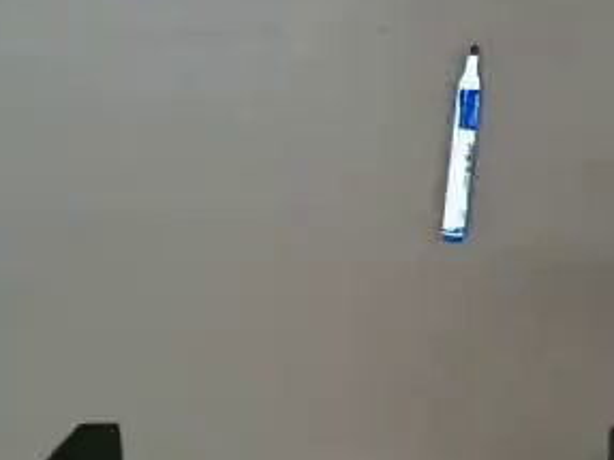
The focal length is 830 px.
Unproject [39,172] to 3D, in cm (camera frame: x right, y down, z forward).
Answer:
(-19.4, -4.4, 63.5)

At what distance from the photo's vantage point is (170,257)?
628 mm

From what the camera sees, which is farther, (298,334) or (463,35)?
(298,334)

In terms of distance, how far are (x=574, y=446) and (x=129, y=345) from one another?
1.104ft

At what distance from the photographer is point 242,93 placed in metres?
0.599

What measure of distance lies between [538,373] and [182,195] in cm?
28.8

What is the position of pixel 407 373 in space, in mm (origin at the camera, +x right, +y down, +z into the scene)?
(74, 104, 612)

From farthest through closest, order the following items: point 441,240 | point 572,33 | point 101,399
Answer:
1. point 101,399
2. point 441,240
3. point 572,33

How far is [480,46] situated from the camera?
56.3 cm

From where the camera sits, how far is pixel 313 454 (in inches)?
24.98

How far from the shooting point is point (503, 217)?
580mm

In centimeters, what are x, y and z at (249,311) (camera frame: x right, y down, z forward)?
(-4.1, 5.9, 62.4)

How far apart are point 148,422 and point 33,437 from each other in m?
0.091

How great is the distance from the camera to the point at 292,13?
22.94 inches

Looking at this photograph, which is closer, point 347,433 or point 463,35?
point 463,35

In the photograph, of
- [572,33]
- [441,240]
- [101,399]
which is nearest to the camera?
[572,33]

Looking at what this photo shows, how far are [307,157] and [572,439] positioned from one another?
0.282m

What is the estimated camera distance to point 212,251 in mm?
622

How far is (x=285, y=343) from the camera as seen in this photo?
0.624 m

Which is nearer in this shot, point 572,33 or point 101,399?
point 572,33

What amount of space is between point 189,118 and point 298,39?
0.098 metres

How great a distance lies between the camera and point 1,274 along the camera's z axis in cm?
65.4

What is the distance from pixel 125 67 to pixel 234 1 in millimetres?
93
